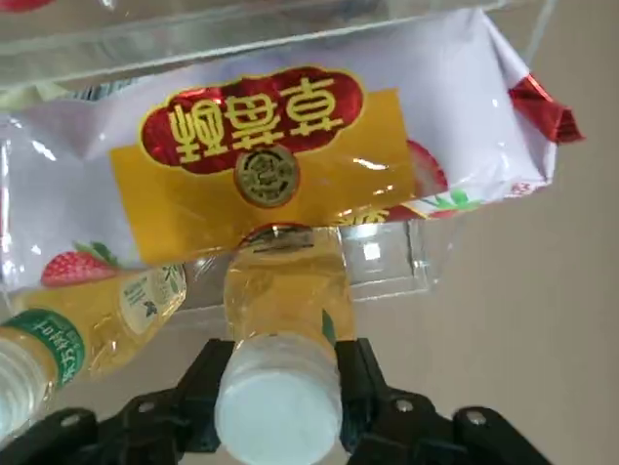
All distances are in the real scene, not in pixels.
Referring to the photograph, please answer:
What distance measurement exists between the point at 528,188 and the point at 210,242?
9.4cm

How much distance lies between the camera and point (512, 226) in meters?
0.28

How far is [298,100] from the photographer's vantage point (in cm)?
10.4

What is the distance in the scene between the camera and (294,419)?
0.340 ft

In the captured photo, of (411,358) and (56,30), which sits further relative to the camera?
(411,358)

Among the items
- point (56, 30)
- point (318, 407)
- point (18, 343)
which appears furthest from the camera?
point (18, 343)

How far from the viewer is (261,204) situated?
0.11 metres

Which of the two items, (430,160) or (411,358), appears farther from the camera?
(411,358)

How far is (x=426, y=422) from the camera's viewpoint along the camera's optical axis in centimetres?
9.3

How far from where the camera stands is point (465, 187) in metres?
0.11

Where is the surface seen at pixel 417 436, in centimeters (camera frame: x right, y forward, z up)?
(2.6, 8.8, -4.8)

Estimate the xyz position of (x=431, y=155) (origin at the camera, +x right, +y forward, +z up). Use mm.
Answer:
(33, 104, 21)

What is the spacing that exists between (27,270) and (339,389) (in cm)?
9.6

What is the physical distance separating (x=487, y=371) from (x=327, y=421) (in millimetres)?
259

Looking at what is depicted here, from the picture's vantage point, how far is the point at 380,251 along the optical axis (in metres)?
0.29

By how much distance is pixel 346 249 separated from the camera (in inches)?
11.39

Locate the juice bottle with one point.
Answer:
(288, 302)

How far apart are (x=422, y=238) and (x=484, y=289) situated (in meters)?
0.07

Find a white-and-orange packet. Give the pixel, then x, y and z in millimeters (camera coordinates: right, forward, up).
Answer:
(262, 145), at (-13, 104, 24)
